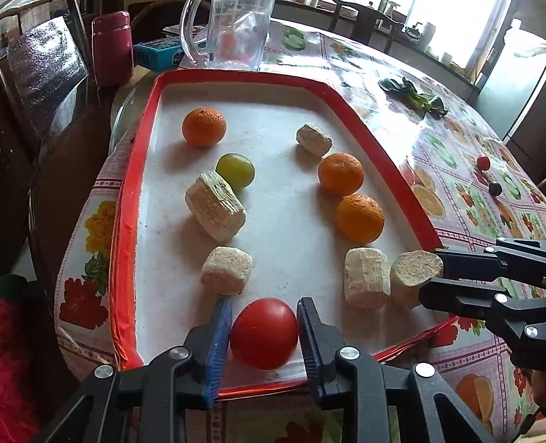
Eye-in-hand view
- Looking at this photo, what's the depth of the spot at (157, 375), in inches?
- ~2.4 in
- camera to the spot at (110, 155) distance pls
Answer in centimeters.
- ~19.2 cm
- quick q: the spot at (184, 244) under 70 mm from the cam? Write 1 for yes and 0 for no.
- 0
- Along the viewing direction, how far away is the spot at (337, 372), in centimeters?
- ~7.1 cm
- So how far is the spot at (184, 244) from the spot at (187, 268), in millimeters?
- ~16 mm
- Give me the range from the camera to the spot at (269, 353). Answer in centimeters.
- ~9.6 cm
